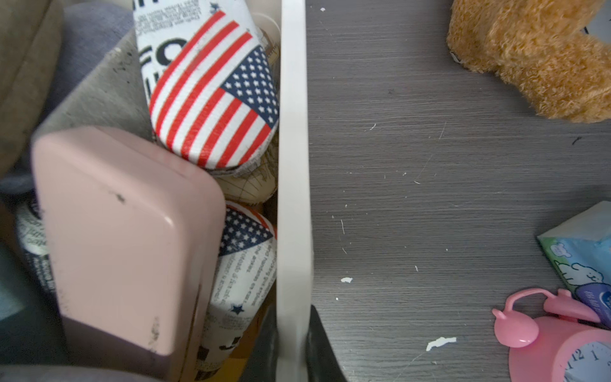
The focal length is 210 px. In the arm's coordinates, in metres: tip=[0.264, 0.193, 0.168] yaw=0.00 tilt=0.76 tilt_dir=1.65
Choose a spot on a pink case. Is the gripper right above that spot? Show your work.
Pink case: pixel (126, 231)
Where the gripper would land: (295, 314)
Error right in the picture ≈ -0.059 m
Error up in the picture ≈ 0.030 m
Picture right, in the arm's axes = (cos(yaw), sin(yaw)) = (cos(0.00), sin(0.00)) = (1.000, 0.000)
Picture up, in the arm's axes = (-sin(yaw), cos(yaw)) = (0.000, 1.000)
Move = error right · picture right + error up · picture up = -0.059 · (1.000, 0.000) + 0.030 · (0.000, 1.000) = (-0.059, 0.030) m
Goal = tip + move = (0.264, 0.193) + (-0.059, 0.030) = (0.205, 0.223) m
Length of the move = √((-0.059)² + 0.030²) = 0.066 m
Lined up (within 0.02 m)? 0.066 ≥ 0.02, so no
